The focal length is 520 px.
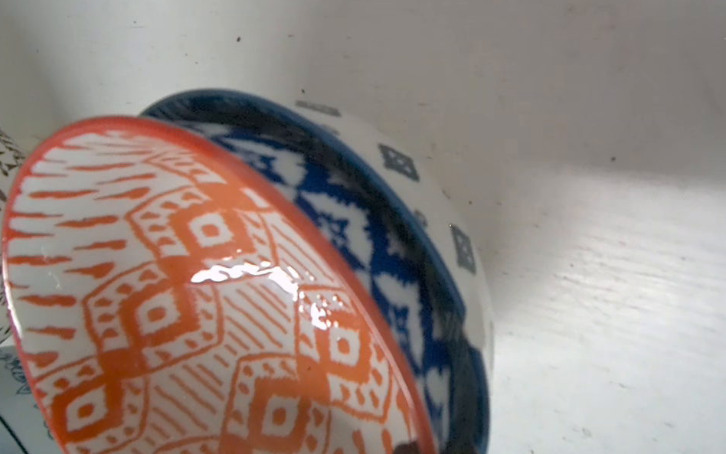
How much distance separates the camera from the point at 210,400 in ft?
0.527

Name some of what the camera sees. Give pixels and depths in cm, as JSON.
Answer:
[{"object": "orange geometric bowl", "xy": [203, 325], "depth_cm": 16.3}, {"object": "blue-and-white lattice bowl", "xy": [402, 216], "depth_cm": 8.9}]

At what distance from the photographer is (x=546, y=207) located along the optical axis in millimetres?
137

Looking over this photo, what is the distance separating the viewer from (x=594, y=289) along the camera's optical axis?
0.139 meters

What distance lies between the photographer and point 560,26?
117 mm

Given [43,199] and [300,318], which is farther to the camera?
[300,318]

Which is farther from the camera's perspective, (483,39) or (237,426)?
(237,426)

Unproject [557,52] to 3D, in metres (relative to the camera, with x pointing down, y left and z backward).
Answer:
(-0.040, -0.049, -0.120)

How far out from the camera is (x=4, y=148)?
0.226m

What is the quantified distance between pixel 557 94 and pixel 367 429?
9.9 centimetres

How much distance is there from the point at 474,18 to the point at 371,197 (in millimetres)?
65

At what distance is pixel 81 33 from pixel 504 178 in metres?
0.179

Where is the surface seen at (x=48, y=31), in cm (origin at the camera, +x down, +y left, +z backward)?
(-7.7, 12.9, -22.6)

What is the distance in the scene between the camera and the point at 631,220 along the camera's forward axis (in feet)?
0.413

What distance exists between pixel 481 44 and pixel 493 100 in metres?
0.014

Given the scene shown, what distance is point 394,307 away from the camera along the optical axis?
0.080 m

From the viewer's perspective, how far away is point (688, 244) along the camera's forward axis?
0.396 ft

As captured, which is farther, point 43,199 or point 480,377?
point 43,199
